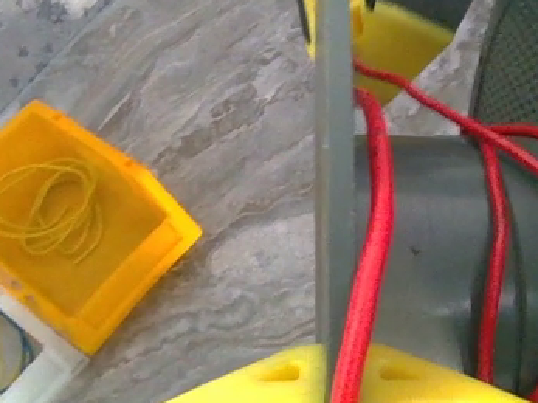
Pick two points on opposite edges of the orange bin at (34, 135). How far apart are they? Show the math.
Real size ≈ 12.1 cm
Edge pixels: (0, 282), (119, 151)
Size in pixels = sqrt((119 - 0)^2 + (282 - 151)^2) = 177 px
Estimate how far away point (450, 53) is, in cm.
58.3
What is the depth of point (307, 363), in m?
0.082
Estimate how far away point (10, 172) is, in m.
0.500
